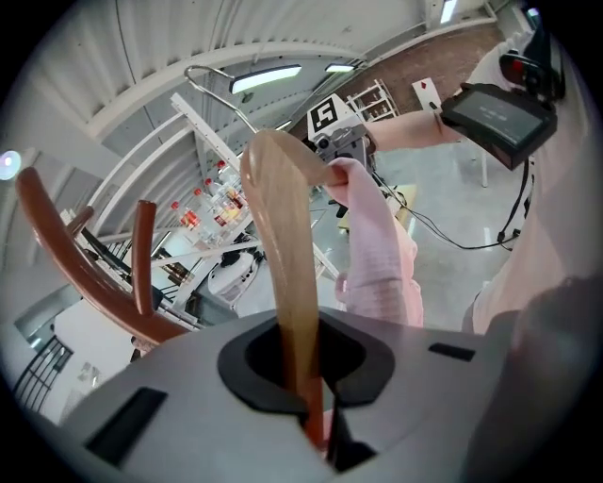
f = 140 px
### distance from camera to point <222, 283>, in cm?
About 94.8 cm.

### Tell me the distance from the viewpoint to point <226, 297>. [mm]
987 mm or so.

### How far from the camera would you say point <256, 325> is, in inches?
Maybe 3.1 in.

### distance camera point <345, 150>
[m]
About 0.212 m from the camera.

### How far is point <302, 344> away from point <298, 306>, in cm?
The distance is about 2.7 cm.

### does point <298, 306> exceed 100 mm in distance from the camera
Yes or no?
no

